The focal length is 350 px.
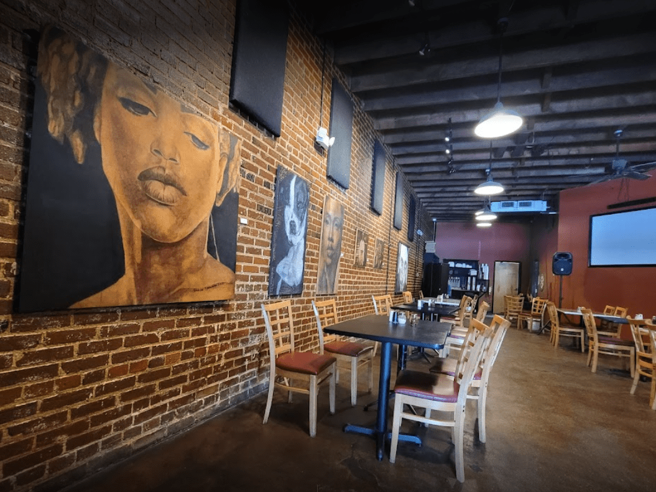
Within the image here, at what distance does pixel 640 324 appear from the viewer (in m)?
4.13

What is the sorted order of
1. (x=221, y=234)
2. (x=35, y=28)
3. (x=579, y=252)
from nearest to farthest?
(x=35, y=28)
(x=221, y=234)
(x=579, y=252)

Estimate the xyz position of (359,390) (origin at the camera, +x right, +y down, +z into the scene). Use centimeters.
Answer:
(32, 147, 362)

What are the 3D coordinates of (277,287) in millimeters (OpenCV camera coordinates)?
(-502, 406, 3444)

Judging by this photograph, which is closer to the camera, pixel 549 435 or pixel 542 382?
pixel 549 435

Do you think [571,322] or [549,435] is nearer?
[549,435]

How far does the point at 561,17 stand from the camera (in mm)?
3505

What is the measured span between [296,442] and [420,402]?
35.4 inches

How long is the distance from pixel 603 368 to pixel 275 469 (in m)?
5.64

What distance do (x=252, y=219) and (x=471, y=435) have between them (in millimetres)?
2453

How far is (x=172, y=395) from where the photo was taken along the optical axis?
7.73 ft

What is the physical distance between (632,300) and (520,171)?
11.2ft

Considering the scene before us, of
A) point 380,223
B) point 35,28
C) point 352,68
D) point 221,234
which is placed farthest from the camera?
point 380,223

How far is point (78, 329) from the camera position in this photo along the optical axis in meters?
1.75

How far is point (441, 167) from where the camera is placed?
8.28 metres

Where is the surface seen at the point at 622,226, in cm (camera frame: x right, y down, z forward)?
(624, -41, 775)

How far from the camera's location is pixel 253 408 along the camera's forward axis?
116 inches

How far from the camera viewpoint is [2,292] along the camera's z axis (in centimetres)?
146

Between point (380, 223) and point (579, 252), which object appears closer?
point (380, 223)

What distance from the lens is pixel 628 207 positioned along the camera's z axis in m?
7.71

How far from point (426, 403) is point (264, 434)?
3.80 feet

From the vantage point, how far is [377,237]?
691 centimetres

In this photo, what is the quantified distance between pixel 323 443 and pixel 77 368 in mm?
1602
